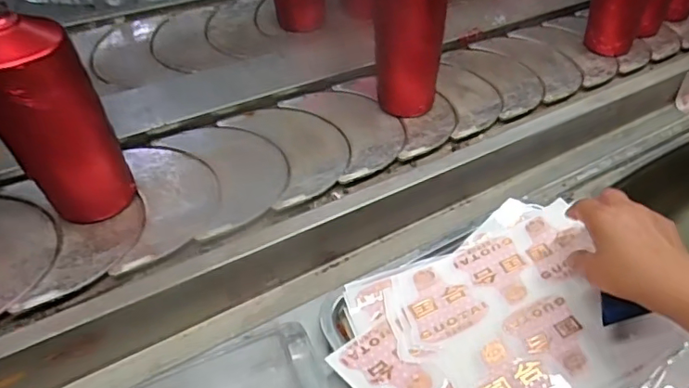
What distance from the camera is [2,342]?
1.524 feet

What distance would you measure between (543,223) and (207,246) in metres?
0.343

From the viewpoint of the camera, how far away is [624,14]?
715 mm

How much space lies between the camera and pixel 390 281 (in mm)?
500

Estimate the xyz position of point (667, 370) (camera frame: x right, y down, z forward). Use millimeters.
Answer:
(274, 151, 404)

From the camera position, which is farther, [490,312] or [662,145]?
[662,145]

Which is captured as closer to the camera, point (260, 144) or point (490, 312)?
point (490, 312)

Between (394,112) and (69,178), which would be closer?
(69,178)

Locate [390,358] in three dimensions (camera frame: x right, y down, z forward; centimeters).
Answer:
(4.1, 14.1, 44.5)

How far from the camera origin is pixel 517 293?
0.482 meters

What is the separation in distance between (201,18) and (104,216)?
1.364 feet

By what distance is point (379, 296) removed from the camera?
0.491m

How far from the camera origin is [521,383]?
42.0 centimetres

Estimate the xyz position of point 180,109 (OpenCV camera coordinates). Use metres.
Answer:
(-0.205, -0.109, 0.724)

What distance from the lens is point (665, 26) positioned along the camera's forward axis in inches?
31.90

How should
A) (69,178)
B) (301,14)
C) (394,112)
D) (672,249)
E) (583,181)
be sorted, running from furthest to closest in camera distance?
(301,14), (394,112), (583,181), (69,178), (672,249)

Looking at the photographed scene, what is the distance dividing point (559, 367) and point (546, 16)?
0.624 meters

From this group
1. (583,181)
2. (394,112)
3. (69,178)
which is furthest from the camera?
(394,112)

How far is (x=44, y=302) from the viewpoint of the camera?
499 mm

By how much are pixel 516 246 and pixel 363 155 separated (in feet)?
0.673

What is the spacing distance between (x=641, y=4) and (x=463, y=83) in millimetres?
297

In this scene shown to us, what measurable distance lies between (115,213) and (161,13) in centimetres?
43.1

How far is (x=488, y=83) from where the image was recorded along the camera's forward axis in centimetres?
71.6
